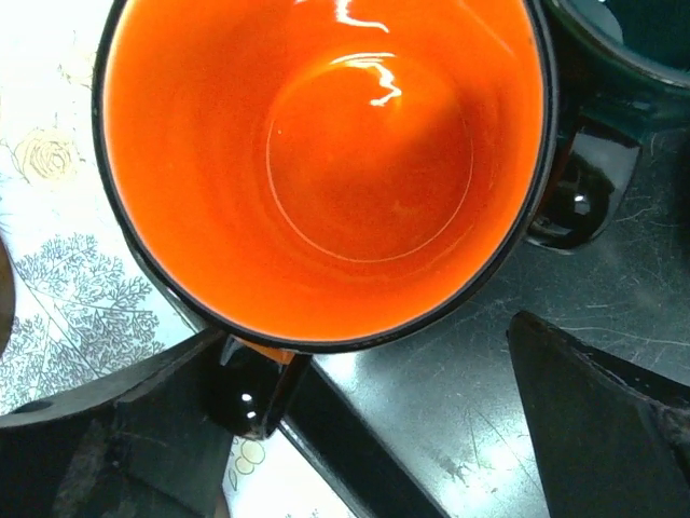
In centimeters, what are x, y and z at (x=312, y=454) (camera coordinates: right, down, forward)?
(-1.1, 6.8, 16.2)

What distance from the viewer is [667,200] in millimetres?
153

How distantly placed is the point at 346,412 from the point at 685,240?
13.8cm

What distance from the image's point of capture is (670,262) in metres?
0.154

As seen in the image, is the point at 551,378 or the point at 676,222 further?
the point at 676,222

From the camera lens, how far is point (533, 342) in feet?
0.402

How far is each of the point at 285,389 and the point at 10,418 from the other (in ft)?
0.169

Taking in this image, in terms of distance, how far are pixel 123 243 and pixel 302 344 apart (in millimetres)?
131

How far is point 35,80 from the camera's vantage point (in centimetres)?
19.0

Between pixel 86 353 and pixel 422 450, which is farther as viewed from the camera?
pixel 86 353

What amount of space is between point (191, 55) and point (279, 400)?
0.079 metres

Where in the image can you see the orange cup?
(321,162)

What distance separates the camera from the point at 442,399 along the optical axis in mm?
175

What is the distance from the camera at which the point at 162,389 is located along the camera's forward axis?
0.091m

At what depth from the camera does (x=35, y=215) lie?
19.7cm

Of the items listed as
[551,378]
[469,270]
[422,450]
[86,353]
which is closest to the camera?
[469,270]

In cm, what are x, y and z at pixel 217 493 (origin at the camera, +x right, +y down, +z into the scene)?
(-3.2, 5.9, 11.9)

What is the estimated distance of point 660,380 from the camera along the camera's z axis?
8.4 centimetres

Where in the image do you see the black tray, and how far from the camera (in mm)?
(461, 421), 174 mm

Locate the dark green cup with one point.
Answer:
[656, 43]
